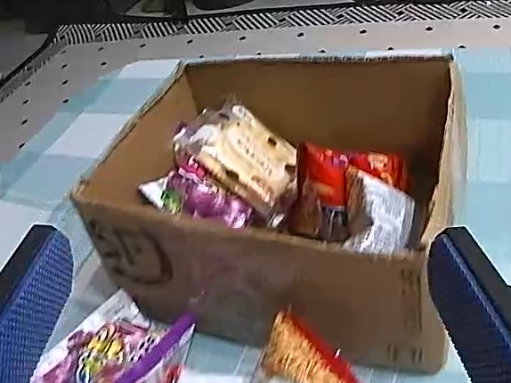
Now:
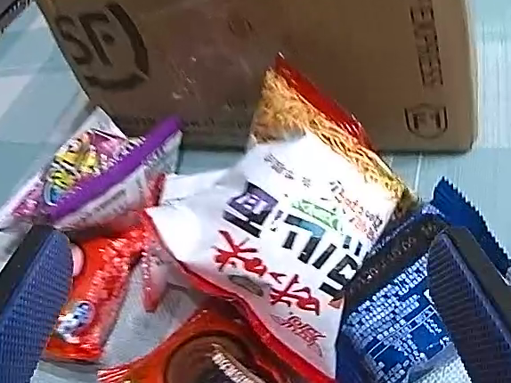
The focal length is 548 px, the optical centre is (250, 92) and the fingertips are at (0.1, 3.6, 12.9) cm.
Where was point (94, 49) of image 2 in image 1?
[123, 251]
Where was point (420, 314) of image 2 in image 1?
out of view
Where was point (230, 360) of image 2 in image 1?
out of view
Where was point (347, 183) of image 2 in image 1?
out of view
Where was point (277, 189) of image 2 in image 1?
out of view
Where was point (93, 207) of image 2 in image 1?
out of view
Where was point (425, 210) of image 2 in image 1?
out of view
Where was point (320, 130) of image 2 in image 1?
[315, 382]
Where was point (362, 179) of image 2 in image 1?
out of view
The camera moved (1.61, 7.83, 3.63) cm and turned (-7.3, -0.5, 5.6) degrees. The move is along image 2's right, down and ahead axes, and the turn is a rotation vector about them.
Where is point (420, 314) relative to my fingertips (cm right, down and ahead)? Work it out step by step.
Match in image 1: out of view, so can't triangulate
Estimated depth ~ 15.6 cm
Right of the camera ~ 5.3 cm
Down from the camera ~ 7.0 cm
From the fingertips = (right, down, depth) - fingertips = (5.3, 7.0, 15.6) - (0.1, 3.6, 12.9) = (5.2, 3.4, 2.7) cm
If I closed now, would that point be between the fingertips? no
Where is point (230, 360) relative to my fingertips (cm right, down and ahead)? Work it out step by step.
Match in image 1: out of view, so can't triangulate
Estimated depth ~ 16.3 cm
Right of the camera ~ -0.7 cm
Down from the camera ~ 8.7 cm
From the fingertips = (right, down, depth) - fingertips = (-0.7, 8.7, 16.3) - (0.1, 3.6, 12.9) = (-0.8, 5.1, 3.4) cm
If I closed now, would that point be between the fingertips? no
